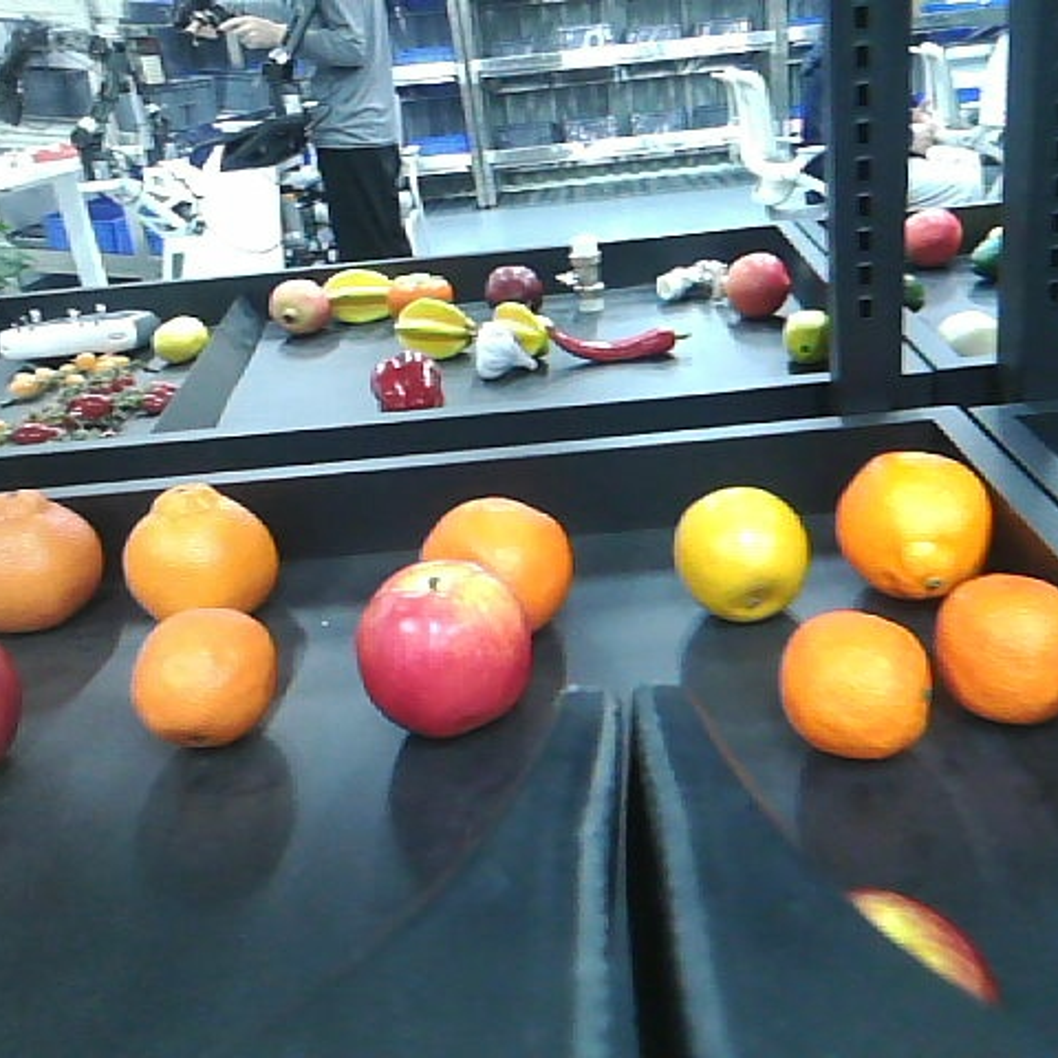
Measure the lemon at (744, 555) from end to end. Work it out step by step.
Physical size: about 8.5 cm
Endpoints: (693, 503), (789, 600)
Size in the image = sqrt((789 - 693)^2 + (600 - 503)^2) = 136 px
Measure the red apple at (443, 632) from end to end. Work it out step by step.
Physical size: about 9.7 cm
Endpoints: (443, 560), (443, 737)
Size in the image = 737 - 560 = 177 px
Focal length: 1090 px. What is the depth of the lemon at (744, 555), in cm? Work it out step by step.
Depth = focal length * physical size / size in the image = 1090 * 8.5 / 136 = 68.1 cm
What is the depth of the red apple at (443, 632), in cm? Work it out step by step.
Depth = focal length * physical size / size in the image = 1090 * 9.7 / 177 = 59.7 cm
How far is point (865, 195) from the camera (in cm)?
77.8
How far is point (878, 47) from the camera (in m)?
0.739
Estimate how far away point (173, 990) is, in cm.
46.4
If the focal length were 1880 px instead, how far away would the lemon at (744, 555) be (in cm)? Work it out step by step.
Depth = focal length * physical size / size in the image = 1880 * 8.5 / 136 = 117.5 cm
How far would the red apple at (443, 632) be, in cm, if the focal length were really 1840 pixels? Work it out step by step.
Depth = focal length * physical size / size in the image = 1840 * 9.7 / 177 = 100.8 cm
